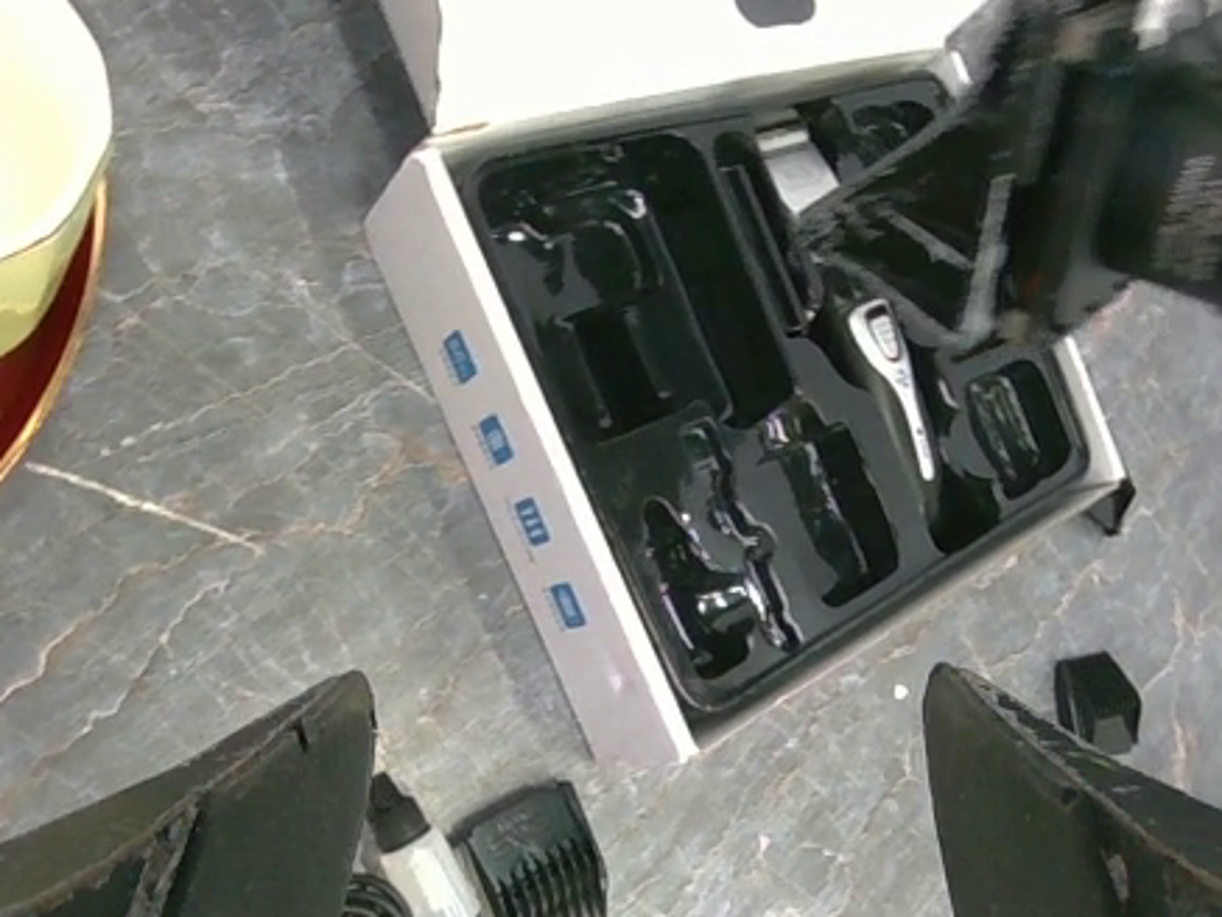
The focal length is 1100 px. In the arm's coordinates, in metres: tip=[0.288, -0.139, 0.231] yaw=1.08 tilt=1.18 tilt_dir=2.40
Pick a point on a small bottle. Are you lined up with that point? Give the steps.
Small bottle: pixel (423, 868)
Where the gripper would land if lowered vertically: (280, 762)
Offset right in the picture ~ 0.042 m
Offset up in the picture ~ -0.031 m
Picture right, in the arm's axes = (cos(yaw), sin(yaw)) = (cos(1.08), sin(1.08)) = (0.471, 0.882)
Picture up, in the arm's axes = (-sin(yaw), cos(yaw)) = (-0.882, 0.471)
Move = offset right * picture right + offset up * picture up = 0.042 * (0.471, 0.882) + (-0.031) * (-0.882, 0.471) = (0.047, 0.022) m
New position = tip + move = (0.288, -0.139) + (0.047, 0.022) = (0.335, -0.117) m
Length of the move = sqrt(0.047**2 + 0.022**2) = 0.052 m
Lined up (within 0.02 m)? 0.052 >= 0.02, so no
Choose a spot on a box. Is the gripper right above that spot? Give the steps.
Box: pixel (622, 20)
Where the gripper would land if lowered vertically: (280, 762)
Offset right in the picture ~ 0.079 m
Offset up in the picture ~ 0.247 m
Picture right, in the arm's axes = (cos(yaw), sin(yaw)) = (cos(1.08), sin(1.08)) = (0.471, 0.882)
Picture up, in the arm's axes = (-sin(yaw), cos(yaw)) = (-0.882, 0.471)
Move = offset right * picture right + offset up * picture up = 0.079 * (0.471, 0.882) + 0.247 * (-0.882, 0.471) = (-0.181, 0.186) m
New position = tip + move = (0.288, -0.139) + (-0.181, 0.186) = (0.107, 0.047) m
Length of the move = sqrt((-0.181)**2 + 0.186**2) = 0.260 m
Lined up (within 0.02 m)? 0.260 >= 0.02, so no
